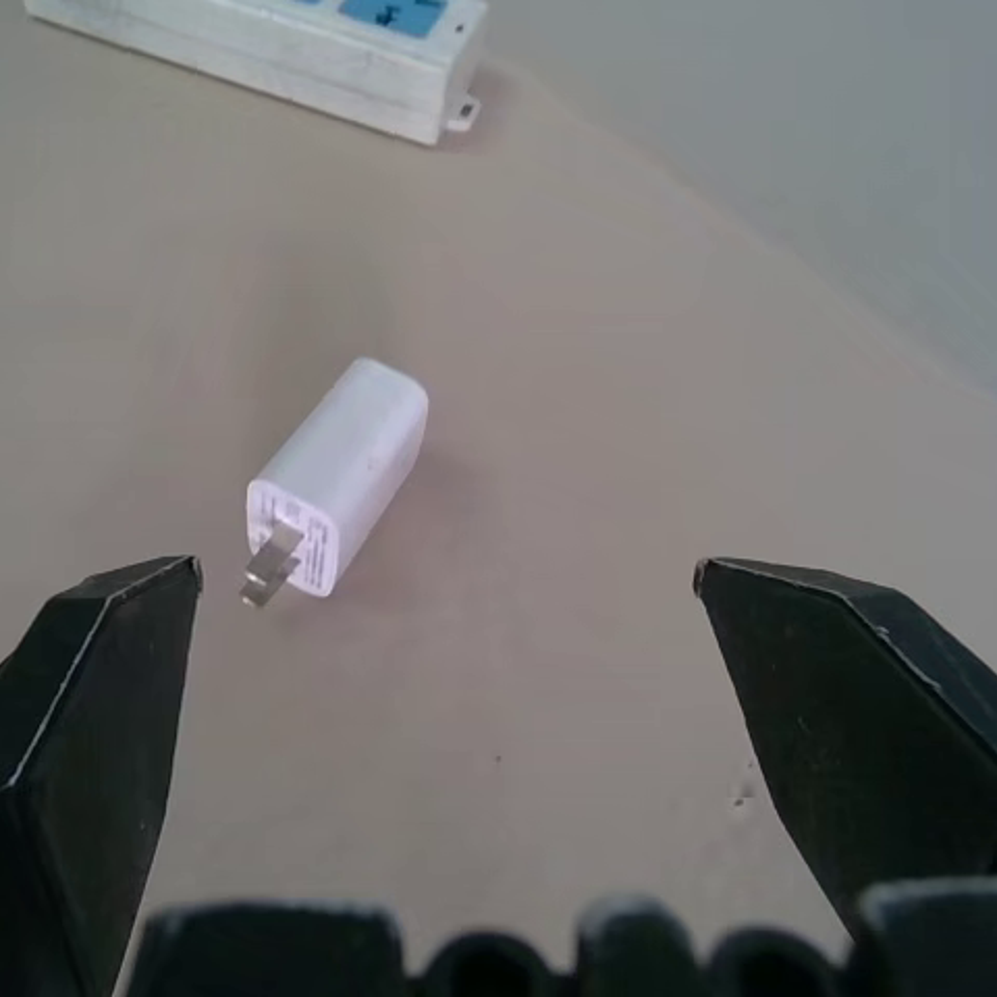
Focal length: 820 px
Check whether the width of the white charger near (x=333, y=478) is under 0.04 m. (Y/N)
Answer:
Y.
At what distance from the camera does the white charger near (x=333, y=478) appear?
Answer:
~0.190 m.
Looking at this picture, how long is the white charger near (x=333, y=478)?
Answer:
~0.069 m.
